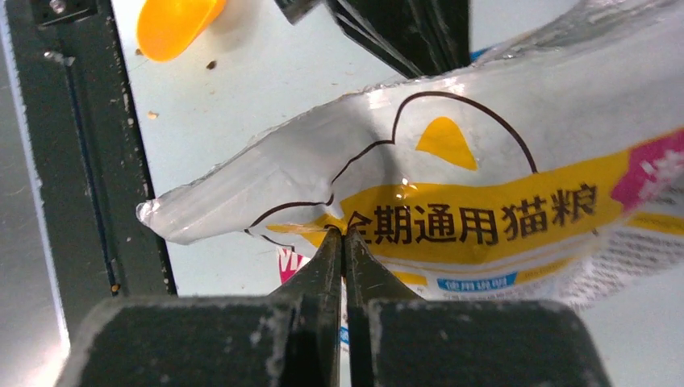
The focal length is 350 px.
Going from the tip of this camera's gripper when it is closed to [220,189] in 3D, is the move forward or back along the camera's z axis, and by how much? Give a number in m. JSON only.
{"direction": "back", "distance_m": 0.031}

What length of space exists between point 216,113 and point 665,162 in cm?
36.5

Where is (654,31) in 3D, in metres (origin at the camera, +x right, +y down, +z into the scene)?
(0.090, -0.047, 0.100)

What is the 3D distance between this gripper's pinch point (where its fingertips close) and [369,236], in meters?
0.011

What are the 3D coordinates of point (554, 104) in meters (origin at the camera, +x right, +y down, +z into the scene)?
(0.066, -0.028, 0.109)

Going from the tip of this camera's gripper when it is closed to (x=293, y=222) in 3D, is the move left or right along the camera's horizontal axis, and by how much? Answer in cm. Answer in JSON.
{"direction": "left", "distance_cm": 1.9}

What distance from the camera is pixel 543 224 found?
0.129m

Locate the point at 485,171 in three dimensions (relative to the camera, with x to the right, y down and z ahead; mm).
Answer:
(50, -8, 124)

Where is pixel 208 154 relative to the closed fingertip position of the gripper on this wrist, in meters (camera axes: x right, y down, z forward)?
(-0.146, -0.060, 0.223)

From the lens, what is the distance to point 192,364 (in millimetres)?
30

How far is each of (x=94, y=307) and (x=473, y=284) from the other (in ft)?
1.308

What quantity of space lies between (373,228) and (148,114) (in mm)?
342

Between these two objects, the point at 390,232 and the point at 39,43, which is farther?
the point at 39,43

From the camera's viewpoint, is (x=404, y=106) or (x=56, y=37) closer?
(x=404, y=106)

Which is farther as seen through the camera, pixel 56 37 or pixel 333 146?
pixel 56 37

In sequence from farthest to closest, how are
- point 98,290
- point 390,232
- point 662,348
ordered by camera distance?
1. point 98,290
2. point 662,348
3. point 390,232

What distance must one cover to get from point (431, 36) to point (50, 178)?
0.441 metres

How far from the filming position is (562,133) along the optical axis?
0.113 m

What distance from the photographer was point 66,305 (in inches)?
14.51

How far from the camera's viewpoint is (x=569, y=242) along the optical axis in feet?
0.445

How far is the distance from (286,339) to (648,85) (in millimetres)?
131

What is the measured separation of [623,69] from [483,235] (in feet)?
0.227

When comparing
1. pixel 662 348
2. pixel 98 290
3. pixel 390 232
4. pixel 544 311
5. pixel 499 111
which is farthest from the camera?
pixel 98 290

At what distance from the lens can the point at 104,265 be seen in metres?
0.369

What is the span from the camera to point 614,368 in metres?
0.326

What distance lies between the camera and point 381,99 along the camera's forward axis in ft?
0.444

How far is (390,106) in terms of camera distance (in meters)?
0.134
